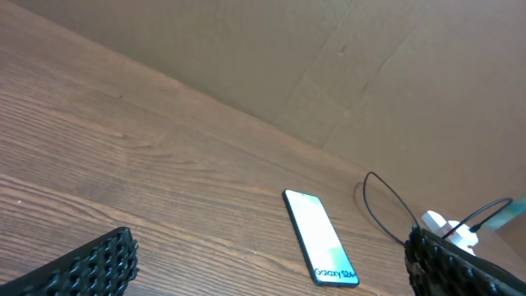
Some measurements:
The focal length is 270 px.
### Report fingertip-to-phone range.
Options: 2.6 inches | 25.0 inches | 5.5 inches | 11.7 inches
11.7 inches

